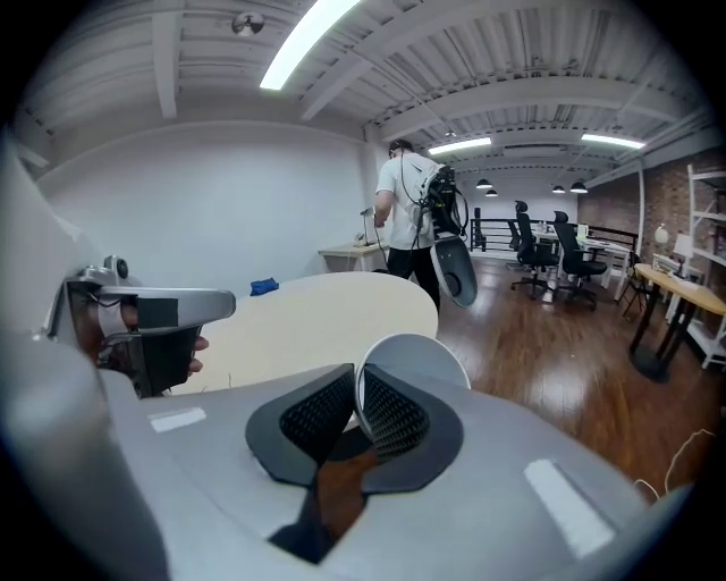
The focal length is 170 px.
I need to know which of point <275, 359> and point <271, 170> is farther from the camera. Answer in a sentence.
Point <271, 170> is further.
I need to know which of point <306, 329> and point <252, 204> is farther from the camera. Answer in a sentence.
Point <252, 204> is further.
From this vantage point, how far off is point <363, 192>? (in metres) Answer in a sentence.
That's 2.56 m.
